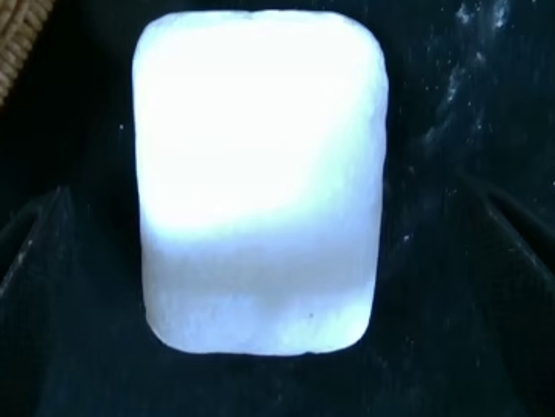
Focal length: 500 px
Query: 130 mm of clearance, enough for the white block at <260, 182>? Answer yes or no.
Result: Yes
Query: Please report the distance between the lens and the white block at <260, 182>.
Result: 0.116 m
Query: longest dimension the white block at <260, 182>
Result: 0.083 m
